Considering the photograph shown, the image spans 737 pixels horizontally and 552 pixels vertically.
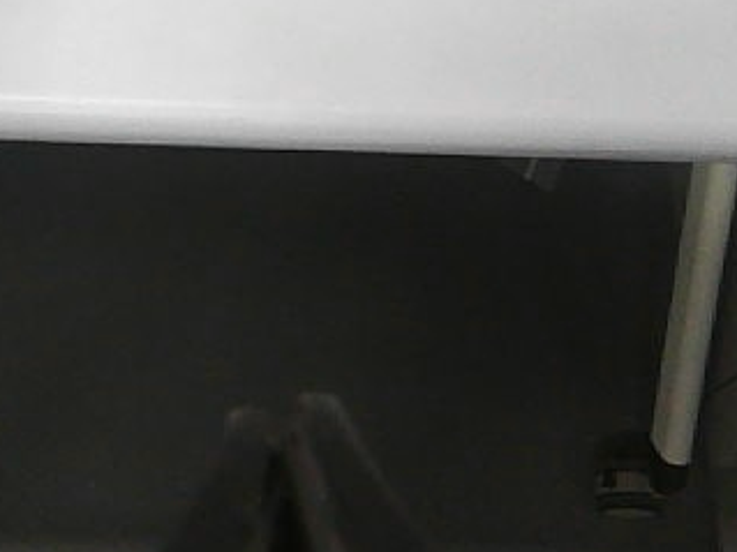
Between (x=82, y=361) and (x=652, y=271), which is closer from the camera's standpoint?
(x=82, y=361)

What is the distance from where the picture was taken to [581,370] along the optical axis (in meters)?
1.188

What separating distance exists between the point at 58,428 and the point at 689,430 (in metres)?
0.591

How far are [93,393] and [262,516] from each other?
1.068 meters

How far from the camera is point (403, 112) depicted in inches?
16.28

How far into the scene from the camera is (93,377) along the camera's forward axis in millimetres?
1125

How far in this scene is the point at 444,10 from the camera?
43.0 cm

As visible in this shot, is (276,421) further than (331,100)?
No

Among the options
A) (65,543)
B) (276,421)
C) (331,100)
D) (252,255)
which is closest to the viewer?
(276,421)

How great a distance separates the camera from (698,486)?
115.7 centimetres

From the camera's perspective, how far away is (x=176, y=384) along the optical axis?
1.132 m

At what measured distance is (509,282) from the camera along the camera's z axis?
3.962ft

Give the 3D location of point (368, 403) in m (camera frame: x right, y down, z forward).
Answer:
(-0.001, 0.126, 1.149)

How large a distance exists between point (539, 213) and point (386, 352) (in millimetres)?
229

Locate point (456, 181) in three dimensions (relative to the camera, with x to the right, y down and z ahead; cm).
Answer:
(9.4, -10.2, 123.4)

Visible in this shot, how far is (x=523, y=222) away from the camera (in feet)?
4.038

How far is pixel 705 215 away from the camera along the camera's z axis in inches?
33.55

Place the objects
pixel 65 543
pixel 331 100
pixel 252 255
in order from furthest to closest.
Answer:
pixel 252 255 > pixel 65 543 > pixel 331 100

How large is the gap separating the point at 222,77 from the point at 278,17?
0.110ft

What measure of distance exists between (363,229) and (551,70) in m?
0.783

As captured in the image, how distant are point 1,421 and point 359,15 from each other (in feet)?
2.630

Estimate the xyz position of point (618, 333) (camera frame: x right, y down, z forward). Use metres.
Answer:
(0.254, 0.058, 1.205)

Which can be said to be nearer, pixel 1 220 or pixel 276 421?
pixel 276 421
